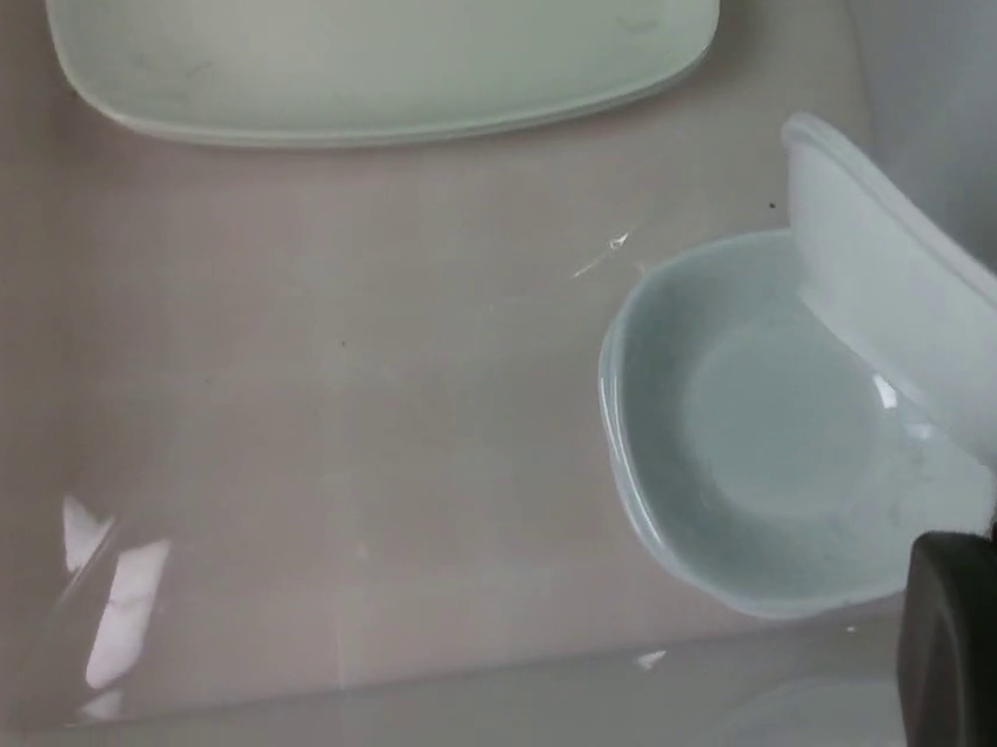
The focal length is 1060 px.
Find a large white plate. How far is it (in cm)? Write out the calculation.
Location: (272, 22)
Opposite edges: (51, 23), (715, 23)
Span in the image = 715 - 51 = 664 px
Actual span: about 22.2 cm
Depth = focal length * actual span / span in the image = 1060 * 22.2 / 664 = 35.4 cm
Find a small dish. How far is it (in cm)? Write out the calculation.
Location: (789, 472)
Opposite edges: (634, 290), (890, 594)
Span in the image = sqrt((890 - 634)^2 + (594 - 290)^2) = 397 px
Actual span: about 12.8 cm
Depth = focal length * actual span / span in the image = 1060 * 12.8 / 397 = 34.2 cm
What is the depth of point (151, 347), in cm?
36.5
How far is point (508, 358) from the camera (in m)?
0.380
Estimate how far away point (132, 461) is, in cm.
35.6
